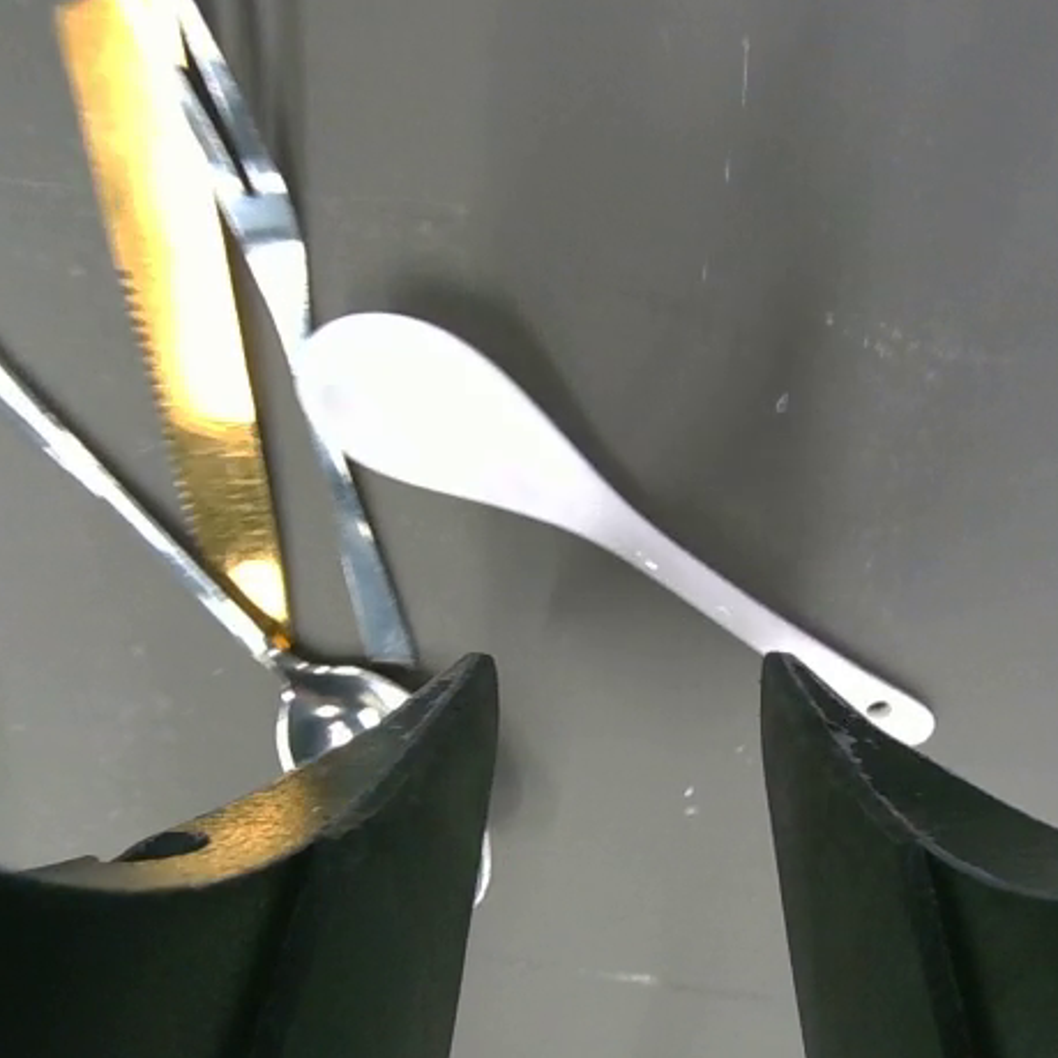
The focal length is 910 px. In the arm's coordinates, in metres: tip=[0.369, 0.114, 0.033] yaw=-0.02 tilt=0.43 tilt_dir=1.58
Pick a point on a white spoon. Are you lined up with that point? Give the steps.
White spoon: pixel (406, 397)
Where the gripper would land: (629, 620)
Error right in the picture ≈ -0.034 m
Error up in the picture ≈ 0.043 m
Picture right, in the arm's axes = (cos(yaw), sin(yaw)) = (cos(-0.02), sin(-0.02)) = (1.000, -0.020)
Picture up, in the arm's axes = (-sin(yaw), cos(yaw)) = (0.020, 1.000)
Move = error right × picture right + error up × picture up = -0.034 × (1.000, -0.020) + 0.043 × (0.020, 1.000) = (-0.033, 0.044) m
New position = tip + move = (0.369, 0.114) + (-0.033, 0.044) = (0.336, 0.158) m
Length of the move = √((-0.033)² + 0.044²) = 0.055 m
Lined up (within 0.02 m)? 0.055 ≥ 0.02, so no
